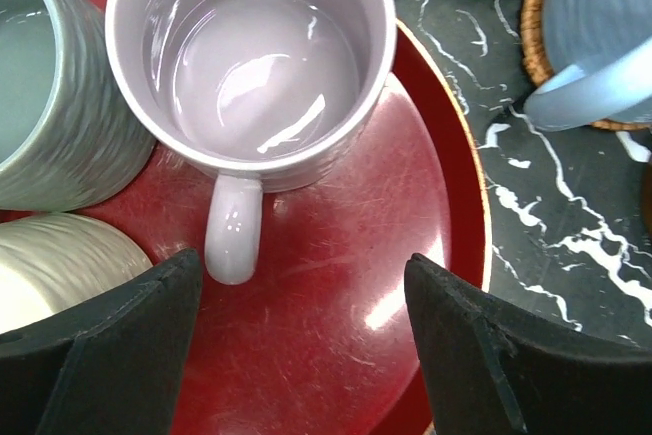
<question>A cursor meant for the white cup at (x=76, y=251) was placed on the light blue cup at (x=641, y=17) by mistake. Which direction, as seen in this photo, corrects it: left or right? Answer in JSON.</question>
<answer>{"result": "left"}</answer>
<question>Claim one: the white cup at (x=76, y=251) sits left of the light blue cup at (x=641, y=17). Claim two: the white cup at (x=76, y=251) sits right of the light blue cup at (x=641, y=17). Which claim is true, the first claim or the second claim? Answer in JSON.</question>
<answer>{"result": "the first claim"}</answer>
